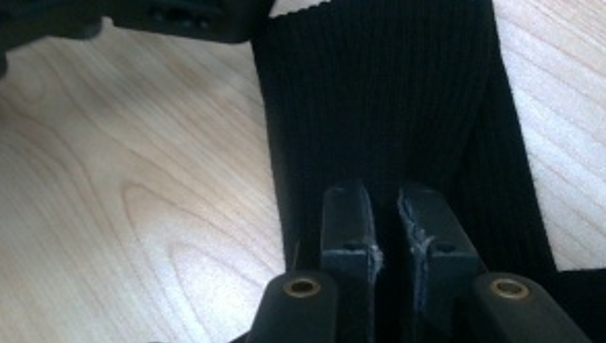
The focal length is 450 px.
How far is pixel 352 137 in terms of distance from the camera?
0.113 metres

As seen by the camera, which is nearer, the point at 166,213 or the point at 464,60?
the point at 464,60

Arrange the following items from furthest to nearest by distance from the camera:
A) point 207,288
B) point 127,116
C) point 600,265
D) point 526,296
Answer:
1. point 127,116
2. point 207,288
3. point 600,265
4. point 526,296

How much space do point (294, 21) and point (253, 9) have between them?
21 mm

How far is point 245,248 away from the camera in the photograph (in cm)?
13.7

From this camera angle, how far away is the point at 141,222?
0.488 ft

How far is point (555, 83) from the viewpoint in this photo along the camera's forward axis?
0.127m

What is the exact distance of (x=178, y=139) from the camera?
0.504 ft

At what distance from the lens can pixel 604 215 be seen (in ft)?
0.375

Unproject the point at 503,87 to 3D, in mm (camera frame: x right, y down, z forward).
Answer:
(55, -23, 121)

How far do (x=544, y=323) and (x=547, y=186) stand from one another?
0.071 meters

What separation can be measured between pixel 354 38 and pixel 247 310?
0.273ft

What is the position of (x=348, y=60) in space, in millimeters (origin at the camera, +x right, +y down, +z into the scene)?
(12, -29, 120)

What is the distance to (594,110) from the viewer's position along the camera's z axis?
0.122 m

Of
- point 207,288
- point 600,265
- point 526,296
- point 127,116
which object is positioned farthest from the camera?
point 127,116

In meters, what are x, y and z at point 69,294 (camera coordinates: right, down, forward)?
(-0.076, 0.040, 0.149)

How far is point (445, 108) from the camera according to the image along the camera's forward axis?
0.359 feet

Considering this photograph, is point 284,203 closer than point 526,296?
No

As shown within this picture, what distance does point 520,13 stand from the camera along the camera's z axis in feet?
0.445

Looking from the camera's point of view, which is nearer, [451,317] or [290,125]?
[451,317]

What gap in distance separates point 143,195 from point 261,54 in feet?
0.202

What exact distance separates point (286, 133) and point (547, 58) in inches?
3.16

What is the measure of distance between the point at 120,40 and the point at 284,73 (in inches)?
3.08
